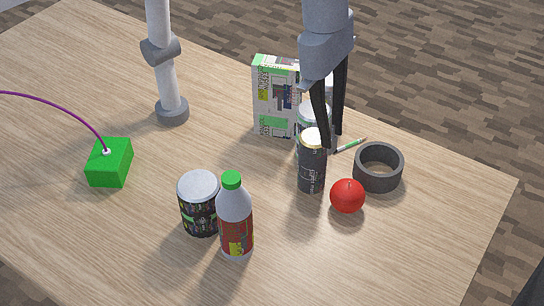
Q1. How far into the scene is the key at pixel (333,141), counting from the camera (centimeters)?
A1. around 73.1 cm

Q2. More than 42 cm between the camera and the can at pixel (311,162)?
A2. yes

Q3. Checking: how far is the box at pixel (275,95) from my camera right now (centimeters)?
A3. around 103.6 cm

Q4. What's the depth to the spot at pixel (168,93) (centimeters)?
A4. around 109.4 cm

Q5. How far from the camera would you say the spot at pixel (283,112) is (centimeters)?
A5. around 106.2 cm

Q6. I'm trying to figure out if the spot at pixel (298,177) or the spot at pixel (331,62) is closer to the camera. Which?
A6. the spot at pixel (331,62)

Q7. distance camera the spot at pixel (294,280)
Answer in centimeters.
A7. around 88.5 cm

